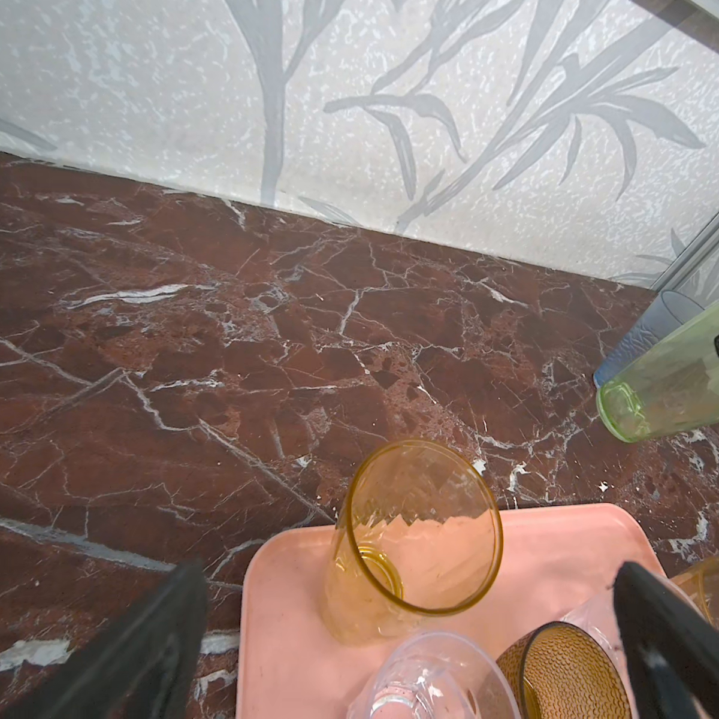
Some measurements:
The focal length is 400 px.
Report the distance the pink tray at column 302, row 675 lies ahead of the fingertips along the gripper's heading. Answer in centimeters. Number only. -> 8.6
What's the vertical misalignment between the gripper heading and the pink tray at column 302, row 675, seen in the wrist cam (centimeters)? Number only. Count up as positive. -> -19.9
Side offset from my fingertips to the pink tray at column 302, row 675 (centimeters)? Number only. Count right as positive. -> -7.0
